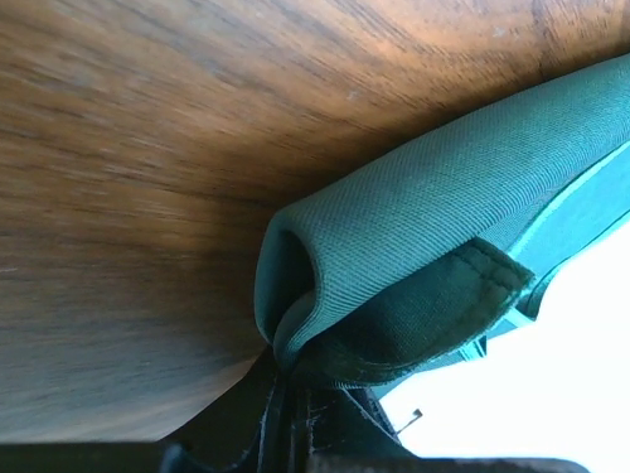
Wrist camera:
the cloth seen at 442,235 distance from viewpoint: 3 in.
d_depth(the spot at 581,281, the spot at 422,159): 21 in.
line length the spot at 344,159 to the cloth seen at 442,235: 1 in.
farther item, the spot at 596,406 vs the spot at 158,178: The spot at 596,406.
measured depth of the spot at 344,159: 4 in.
